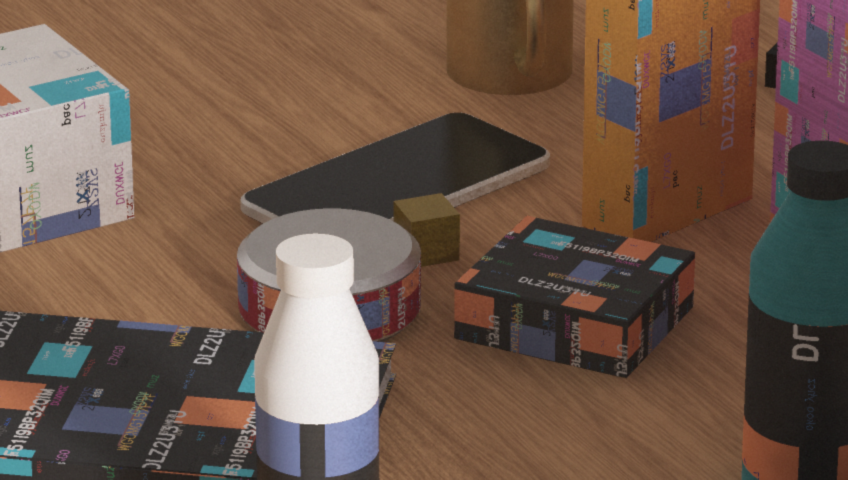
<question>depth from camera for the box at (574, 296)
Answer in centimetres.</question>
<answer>171 centimetres</answer>
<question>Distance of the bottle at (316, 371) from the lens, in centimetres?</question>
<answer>146 centimetres</answer>
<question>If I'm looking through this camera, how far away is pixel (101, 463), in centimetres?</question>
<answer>160 centimetres</answer>
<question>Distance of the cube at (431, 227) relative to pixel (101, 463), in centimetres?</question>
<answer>26 centimetres</answer>
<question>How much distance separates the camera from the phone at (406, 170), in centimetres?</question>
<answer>188 centimetres</answer>
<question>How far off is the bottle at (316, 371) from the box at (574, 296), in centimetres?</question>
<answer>27 centimetres</answer>
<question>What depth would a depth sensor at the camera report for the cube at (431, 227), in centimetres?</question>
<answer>179 centimetres</answer>
